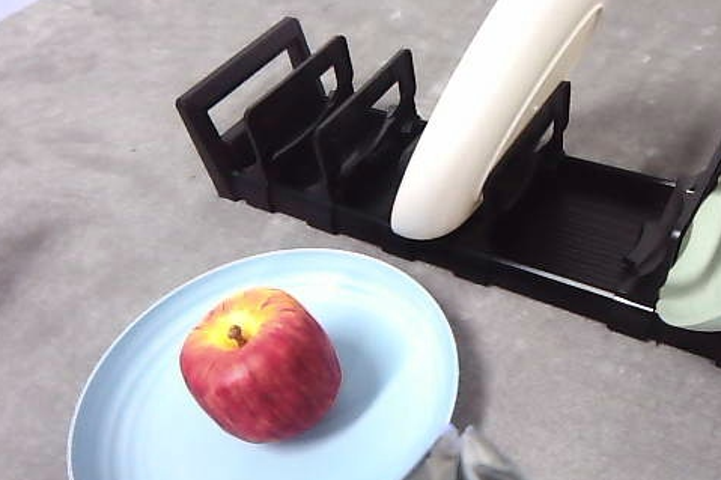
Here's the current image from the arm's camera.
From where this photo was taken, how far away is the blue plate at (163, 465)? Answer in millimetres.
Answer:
351 millimetres
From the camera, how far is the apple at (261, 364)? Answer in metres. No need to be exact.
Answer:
0.31 metres
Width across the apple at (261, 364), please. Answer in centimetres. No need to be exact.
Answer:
6 centimetres
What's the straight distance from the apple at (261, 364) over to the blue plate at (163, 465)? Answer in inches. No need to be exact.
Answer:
4 inches
